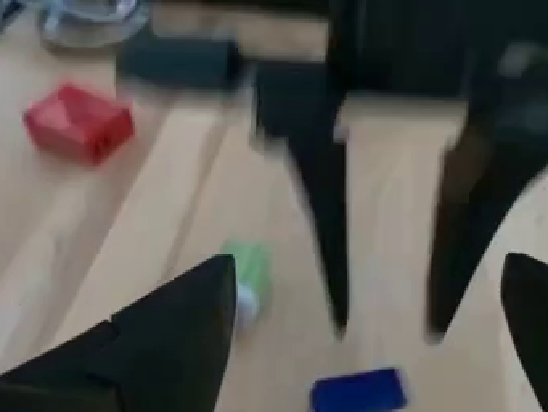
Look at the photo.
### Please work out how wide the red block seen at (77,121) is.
roughly 6.5 centimetres

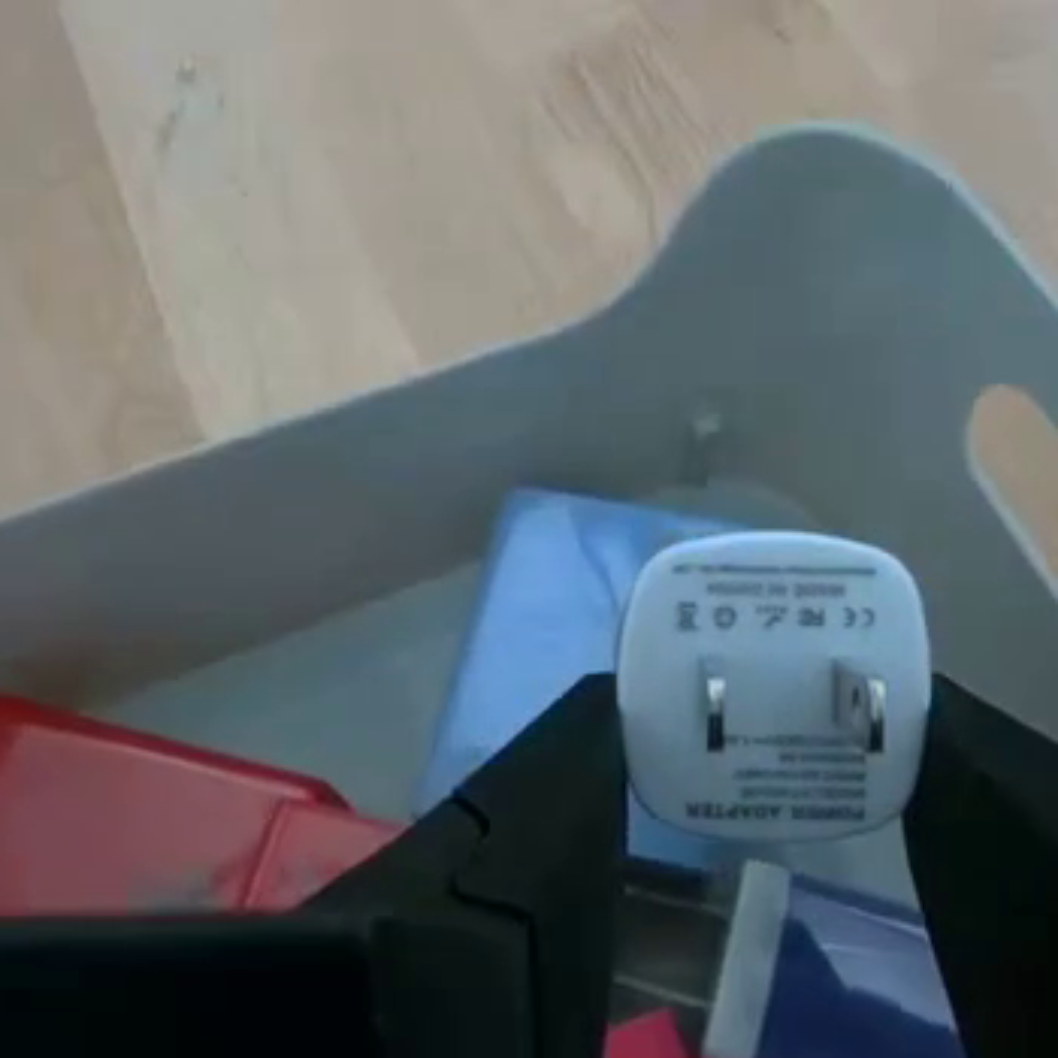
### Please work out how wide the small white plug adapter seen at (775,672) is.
roughly 3.0 centimetres

